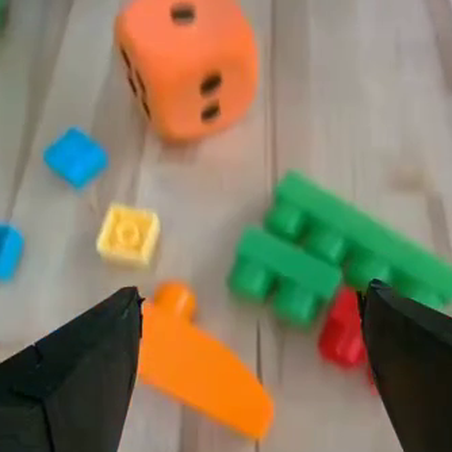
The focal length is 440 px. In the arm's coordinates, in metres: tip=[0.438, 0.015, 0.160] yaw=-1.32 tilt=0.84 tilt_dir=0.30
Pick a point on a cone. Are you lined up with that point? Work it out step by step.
Cone: at (199, 367)
Spot straight below the gripper: (250, 389)
Offset right in the picture ≈ -0.027 m
Offset up in the picture ≈ 0.012 m
Picture right, in the arm's axes = (cos(yaw), sin(yaw)) = (cos(-1.32), sin(-1.32)) = (0.248, -0.969)
Picture up, in the arm's axes = (-sin(yaw), cos(yaw)) = (0.969, 0.248)
Move = offset right × picture right + offset up × picture up = -0.027 × (0.248, -0.969) + 0.012 × (0.969, 0.248) = (0.005, 0.029) m
Target = tip + move = (0.438, 0.015) + (0.005, 0.029) = (0.443, 0.044) m
Length of the move = √(0.005² + 0.029²) = 0.029 m
Lined up (within 0.02 m)? 0.029 ≥ 0.02, so no
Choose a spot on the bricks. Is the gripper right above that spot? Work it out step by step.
Bricks: at (343, 252)
Spot straight below the gripper: (250, 389)
Offset right in the picture ≈ 0.059 m
Offset up in the picture ≈ 0.082 m
Picture right, in the arm's axes = (cos(yaw), sin(yaw)) = (cos(-1.32), sin(-1.32)) = (0.248, -0.969)
Picture up, in the arm's axes = (-sin(yaw), cos(yaw)) = (0.969, 0.248)
Move = offset right × picture right + offset up × picture up = 0.059 × (0.248, -0.969) + 0.082 × (0.969, 0.248) = (0.094, -0.037) m
Target = tip + move = (0.438, 0.015) + (0.094, -0.037) = (0.532, -0.022) m
Length of the move = √(0.094² + (-0.037)²) = 0.101 m
Lined up (within 0.02 m)? 0.101 ≥ 0.02, so no
